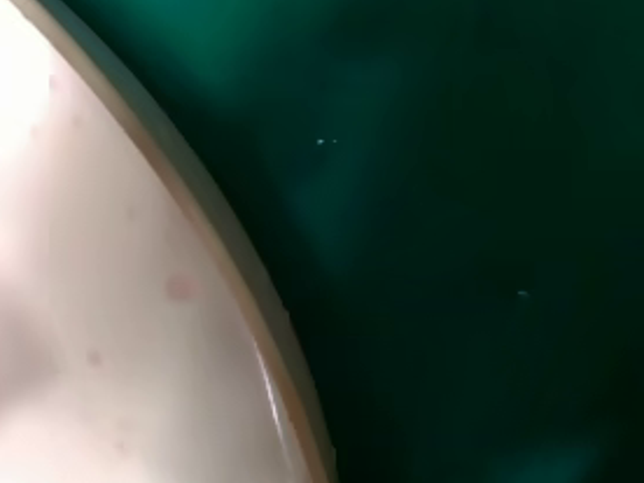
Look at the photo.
### Give the depth of the point at x=106, y=43 relative to the camera. Answer in a sentence.
Its depth is about 90 mm.

### Give the depth of the point at x=311, y=127 relative to the camera. Answer in a sentence.
Its depth is about 86 mm.

### Give the depth of the point at x=285, y=218 relative to the camera. Answer in a sentence.
Its depth is about 90 mm.

